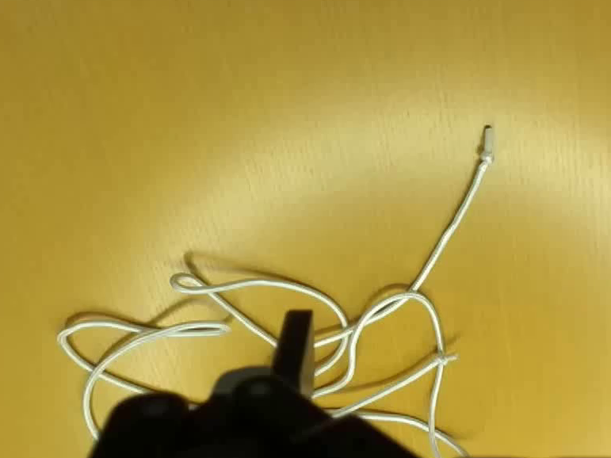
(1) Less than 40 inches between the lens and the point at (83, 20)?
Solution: Yes.
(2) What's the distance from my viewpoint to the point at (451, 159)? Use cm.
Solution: About 47.1 centimetres.
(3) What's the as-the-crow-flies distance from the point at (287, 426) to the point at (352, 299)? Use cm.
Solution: About 42.8 centimetres.
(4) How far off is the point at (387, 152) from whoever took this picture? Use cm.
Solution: About 47.3 centimetres.
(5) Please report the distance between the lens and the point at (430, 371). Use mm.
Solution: About 550 millimetres.
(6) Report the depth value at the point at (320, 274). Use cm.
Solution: About 51.9 centimetres.
